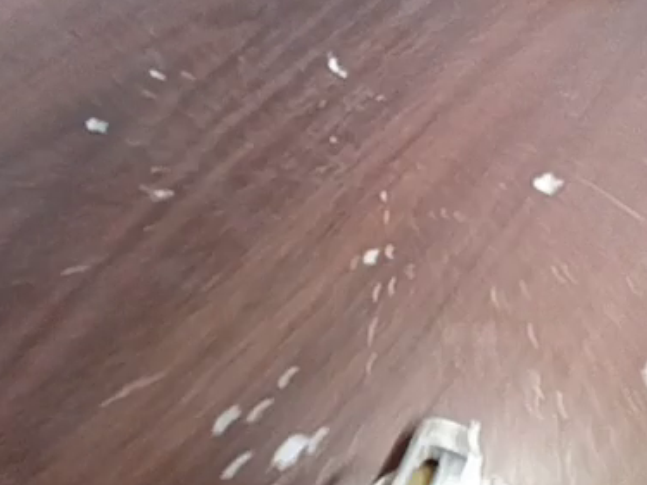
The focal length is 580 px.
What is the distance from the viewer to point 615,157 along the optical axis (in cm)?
17.2

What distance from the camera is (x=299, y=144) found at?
14.6 centimetres

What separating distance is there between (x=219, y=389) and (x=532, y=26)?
15.6cm

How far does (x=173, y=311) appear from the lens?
0.407 ft

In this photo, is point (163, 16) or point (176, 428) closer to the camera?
point (176, 428)

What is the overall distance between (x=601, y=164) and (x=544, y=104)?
0.085ft

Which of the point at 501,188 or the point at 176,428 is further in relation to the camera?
the point at 501,188

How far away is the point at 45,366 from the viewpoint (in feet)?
0.371

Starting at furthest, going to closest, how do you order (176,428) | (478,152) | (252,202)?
(478,152) → (252,202) → (176,428)

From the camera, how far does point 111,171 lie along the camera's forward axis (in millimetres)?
132

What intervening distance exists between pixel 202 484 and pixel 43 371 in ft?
0.138

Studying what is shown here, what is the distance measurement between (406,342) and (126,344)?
6.4 cm

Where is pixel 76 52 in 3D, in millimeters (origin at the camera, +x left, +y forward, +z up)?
(65, 142, 52)

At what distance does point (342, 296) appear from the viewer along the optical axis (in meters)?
0.134

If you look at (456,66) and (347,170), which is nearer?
(347,170)

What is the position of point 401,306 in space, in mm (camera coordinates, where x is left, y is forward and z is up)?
(-19, 137, -15)

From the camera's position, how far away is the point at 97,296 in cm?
12.1

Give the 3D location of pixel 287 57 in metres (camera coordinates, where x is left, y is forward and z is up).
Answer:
(0.009, 0.155, 0.051)

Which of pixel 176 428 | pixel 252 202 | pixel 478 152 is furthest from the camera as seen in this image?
pixel 478 152

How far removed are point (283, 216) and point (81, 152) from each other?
52 millimetres

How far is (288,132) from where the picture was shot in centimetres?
14.6

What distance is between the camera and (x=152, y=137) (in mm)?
138

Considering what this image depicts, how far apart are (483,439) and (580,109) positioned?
0.111 metres
